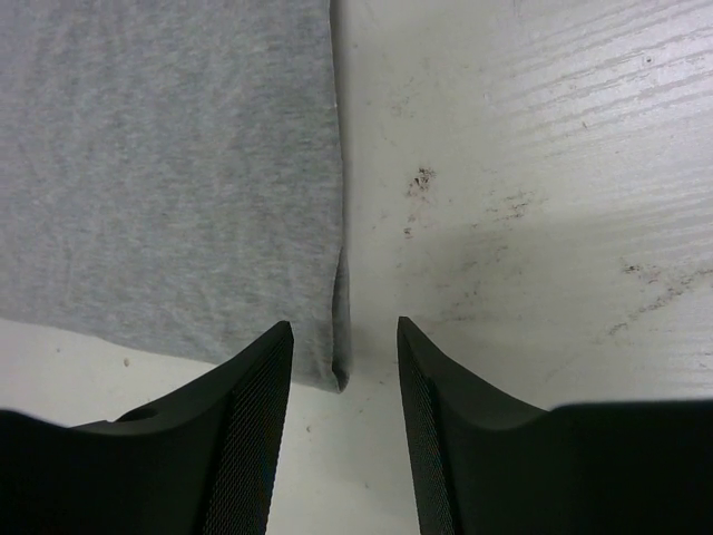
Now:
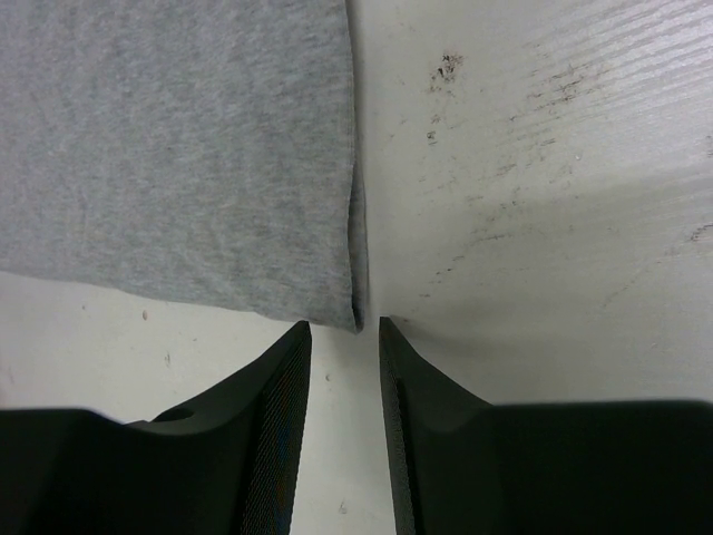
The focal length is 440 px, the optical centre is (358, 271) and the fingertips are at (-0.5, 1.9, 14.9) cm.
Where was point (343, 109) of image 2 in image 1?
[333, 204]
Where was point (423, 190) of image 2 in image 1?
[400, 274]
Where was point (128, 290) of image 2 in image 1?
[114, 341]
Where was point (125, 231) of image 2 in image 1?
[113, 285]
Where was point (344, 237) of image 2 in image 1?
[329, 313]
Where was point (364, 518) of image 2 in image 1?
out of view
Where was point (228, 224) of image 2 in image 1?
[219, 289]
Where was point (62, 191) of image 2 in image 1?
[47, 239]
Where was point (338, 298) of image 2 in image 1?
[321, 364]
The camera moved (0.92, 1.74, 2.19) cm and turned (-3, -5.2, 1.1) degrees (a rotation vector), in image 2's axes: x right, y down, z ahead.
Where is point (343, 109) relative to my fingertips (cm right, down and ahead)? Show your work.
In image 1: (333, 204)
Lens distortion: small
Corrected for the turn = (333, 204) rotated by (3, 5.2, -1.1) degrees = (371, 180)
Disparity in y = 180 - 109 = 71 px
Pixels from centre = 180 - 271 = -91 px
Depth = (focal length * move down - pixels from centre * move ahead) / disparity = (440 * 1.74 - (-91) * 2.19) / 71 = (765.6 - (-199.29)) / 71 = 964.89 / 71 = 13.6 cm
Right of the camera = (x - centre x) * depth / focal length = (343 - 358) * 13.6 / 440 = -0.5 cm
Down from the camera = (y - centre y) * depth / focal length = (109 - 271) * 13.6 / 440 = -5.0 cm
From the fingertips = (right, down, depth) - fingertips = (-0.5, -5.0, 13.6) - (-0.5, 1.9, 14.9) = (0.0, -6.9, -1.3) cm
Between the fingers? no
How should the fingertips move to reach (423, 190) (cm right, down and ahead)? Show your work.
In image 1: (400, 274)
Lens distortion: small
Corrected for the turn = (400, 274) rotated by (3, 5.2, -1.1) degrees = (441, 250)
Disparity in y = 250 - 190 = 60 px
Pixels from centre = 250 - 271 = -21 px
Depth = (focal length * move down - pixels from centre * move ahead) / disparity = (440 * 1.74 - (-21) * 2.19) / 60 = (765.6 - (-45.99)) / 60 = 811.59 / 60 = 13.5 cm
Right of the camera = (x - centre x) * depth / focal length = (423 - 358) * 13.5 / 440 = 2.0 cm
Down from the camera = (y - centre y) * depth / focal length = (190 - 271) * 13.5 / 440 = -2.5 cm
From the fingertips = (right, down, depth) - fingertips = (2.0, -2.5, 13.5) - (-0.5, 1.9, 14.9) = (2.5, -4.4, -1.4) cm
Between the fingers? no
